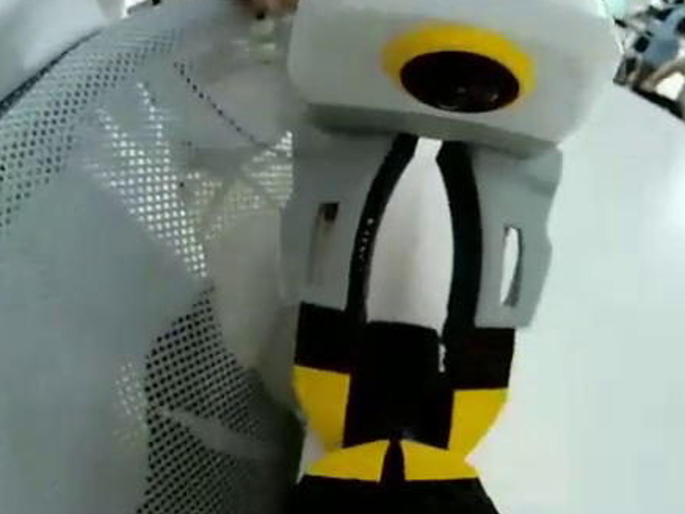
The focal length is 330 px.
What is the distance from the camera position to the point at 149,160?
0.498 feet

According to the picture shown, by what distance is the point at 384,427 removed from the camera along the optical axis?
112mm

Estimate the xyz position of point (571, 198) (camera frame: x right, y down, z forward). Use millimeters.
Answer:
(184, -52, 222)

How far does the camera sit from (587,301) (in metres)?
0.165

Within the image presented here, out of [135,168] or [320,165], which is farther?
[135,168]

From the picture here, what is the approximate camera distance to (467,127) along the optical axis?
0.082 m

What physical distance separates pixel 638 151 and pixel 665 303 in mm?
262

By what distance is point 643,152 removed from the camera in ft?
0.939

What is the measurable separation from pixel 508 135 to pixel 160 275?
0.165m

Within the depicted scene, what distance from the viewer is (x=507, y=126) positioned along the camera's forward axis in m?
0.072

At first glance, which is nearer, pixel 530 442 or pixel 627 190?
pixel 530 442

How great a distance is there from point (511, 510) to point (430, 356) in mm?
86

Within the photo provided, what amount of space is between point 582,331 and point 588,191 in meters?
0.148

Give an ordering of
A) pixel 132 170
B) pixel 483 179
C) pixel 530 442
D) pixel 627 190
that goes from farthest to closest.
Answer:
pixel 627 190 → pixel 132 170 → pixel 530 442 → pixel 483 179

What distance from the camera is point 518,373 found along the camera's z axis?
143 mm

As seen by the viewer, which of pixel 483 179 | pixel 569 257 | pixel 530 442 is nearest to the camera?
pixel 483 179

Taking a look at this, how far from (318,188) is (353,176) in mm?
12

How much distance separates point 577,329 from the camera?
6.07 inches

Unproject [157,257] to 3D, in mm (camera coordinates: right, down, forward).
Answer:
(-97, -1, 156)

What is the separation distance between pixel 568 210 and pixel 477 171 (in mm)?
173

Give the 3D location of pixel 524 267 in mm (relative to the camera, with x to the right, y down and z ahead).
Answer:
(61, 3, 101)

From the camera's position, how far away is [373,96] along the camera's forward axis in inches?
2.84

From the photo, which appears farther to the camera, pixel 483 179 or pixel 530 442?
pixel 530 442
